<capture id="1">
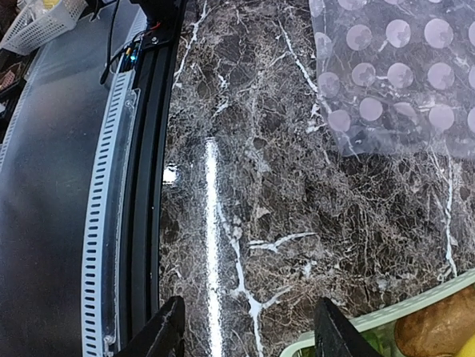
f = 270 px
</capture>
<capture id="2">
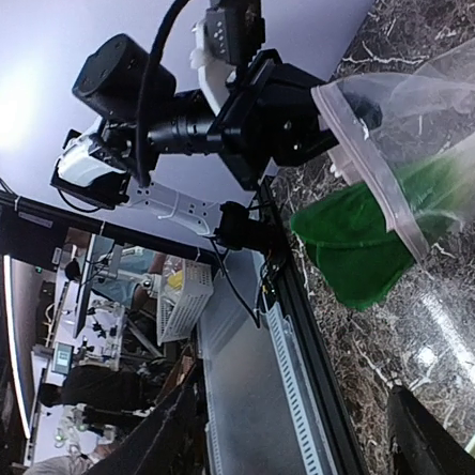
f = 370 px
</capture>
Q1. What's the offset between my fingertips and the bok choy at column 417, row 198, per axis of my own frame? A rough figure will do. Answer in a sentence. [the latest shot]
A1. You'd move 7 centimeters to the right, 1 centimeter up and 12 centimeters forward.

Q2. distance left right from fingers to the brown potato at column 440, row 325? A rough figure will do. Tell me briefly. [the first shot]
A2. Roughly 16 centimeters to the right.

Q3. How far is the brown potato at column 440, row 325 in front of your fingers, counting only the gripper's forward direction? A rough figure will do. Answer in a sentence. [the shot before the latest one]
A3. The brown potato at column 440, row 325 is 3 centimeters ahead.

